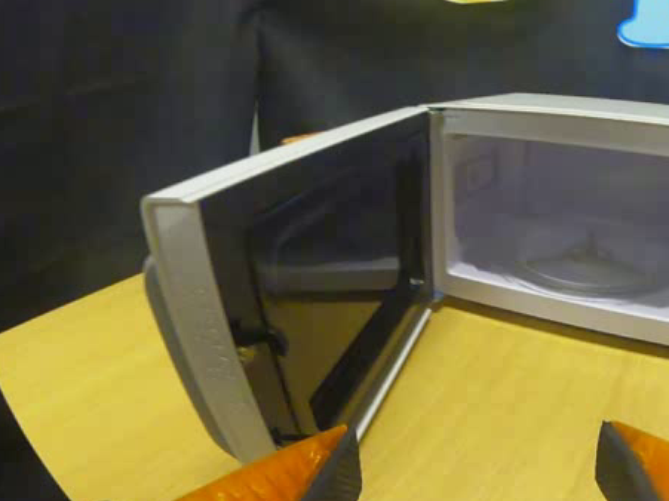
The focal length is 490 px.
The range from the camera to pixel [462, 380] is 16.1in.
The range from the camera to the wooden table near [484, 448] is 12.8in.
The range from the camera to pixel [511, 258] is 20.8in.
